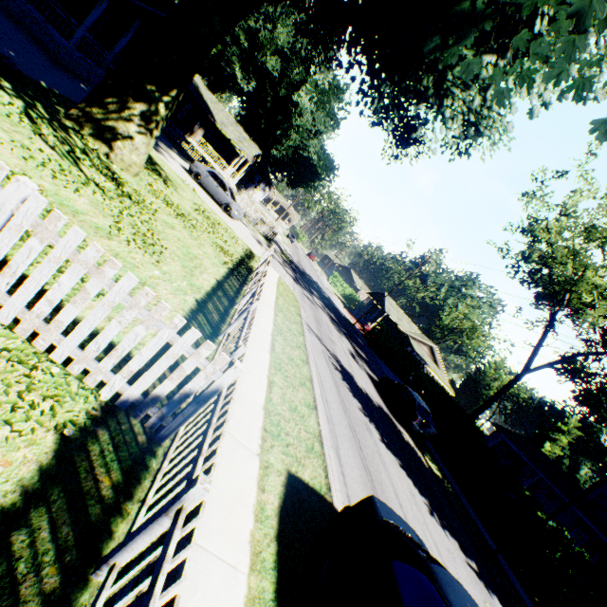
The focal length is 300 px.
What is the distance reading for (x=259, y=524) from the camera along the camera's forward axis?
411 cm

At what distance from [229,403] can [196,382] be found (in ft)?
1.91

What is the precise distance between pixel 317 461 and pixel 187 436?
3.80 metres

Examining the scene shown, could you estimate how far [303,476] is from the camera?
571 cm

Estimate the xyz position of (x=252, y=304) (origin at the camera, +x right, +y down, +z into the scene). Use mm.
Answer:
(-1188, 33, 7105)

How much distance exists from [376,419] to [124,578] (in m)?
12.5

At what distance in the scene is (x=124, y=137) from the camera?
34.4 ft

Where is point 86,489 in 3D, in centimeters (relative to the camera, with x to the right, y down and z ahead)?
(-208, 179, 292)

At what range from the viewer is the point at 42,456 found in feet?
9.29

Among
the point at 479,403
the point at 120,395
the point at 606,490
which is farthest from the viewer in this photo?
the point at 479,403

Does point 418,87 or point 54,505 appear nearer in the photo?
point 54,505

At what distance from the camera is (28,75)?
33.7 ft

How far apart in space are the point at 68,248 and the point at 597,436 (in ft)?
320

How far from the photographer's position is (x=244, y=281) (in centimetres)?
1290

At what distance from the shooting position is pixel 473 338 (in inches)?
3071

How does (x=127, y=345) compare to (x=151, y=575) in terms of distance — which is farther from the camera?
(x=127, y=345)

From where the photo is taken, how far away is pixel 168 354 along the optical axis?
11.8 feet

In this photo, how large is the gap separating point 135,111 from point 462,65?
10219 millimetres

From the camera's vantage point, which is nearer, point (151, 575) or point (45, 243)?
point (151, 575)

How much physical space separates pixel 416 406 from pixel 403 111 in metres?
14.3

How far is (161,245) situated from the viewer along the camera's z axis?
8.60 metres

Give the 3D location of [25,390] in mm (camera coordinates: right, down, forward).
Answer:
(-2823, 880, 3078)

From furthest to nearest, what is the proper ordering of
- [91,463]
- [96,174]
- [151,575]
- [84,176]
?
[96,174] > [84,176] > [91,463] > [151,575]
